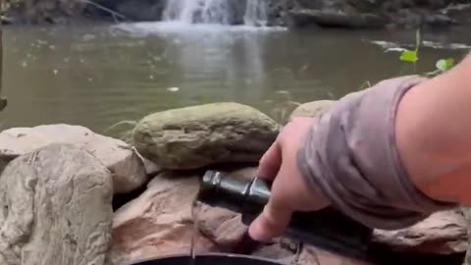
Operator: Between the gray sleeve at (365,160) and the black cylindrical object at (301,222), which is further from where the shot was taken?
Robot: black cylindrical object
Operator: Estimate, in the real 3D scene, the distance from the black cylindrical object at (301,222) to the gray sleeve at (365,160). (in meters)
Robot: 0.21
